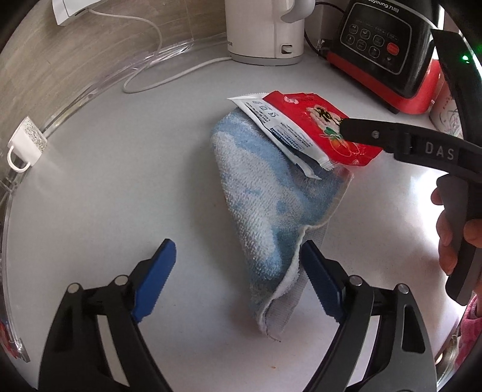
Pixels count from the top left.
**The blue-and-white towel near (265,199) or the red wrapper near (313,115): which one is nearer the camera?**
It's the blue-and-white towel.

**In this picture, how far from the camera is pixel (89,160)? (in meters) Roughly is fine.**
Roughly 0.18 meters from the viewpoint.

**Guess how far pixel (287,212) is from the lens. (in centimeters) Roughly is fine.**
11 centimeters or so.

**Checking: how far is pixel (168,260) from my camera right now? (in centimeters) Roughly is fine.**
Close to 9 centimeters.

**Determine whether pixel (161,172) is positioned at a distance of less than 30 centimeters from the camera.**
yes

